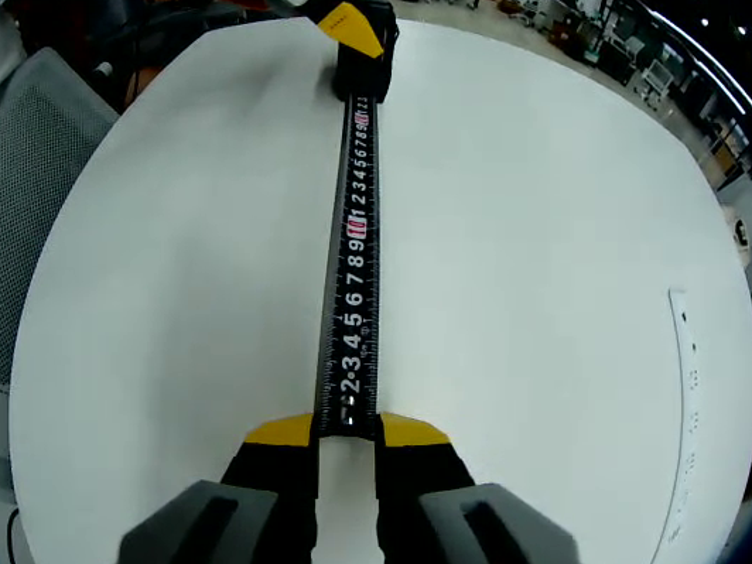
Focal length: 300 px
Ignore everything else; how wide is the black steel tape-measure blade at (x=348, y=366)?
2.4 cm.
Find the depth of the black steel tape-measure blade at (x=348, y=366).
12.2 cm.
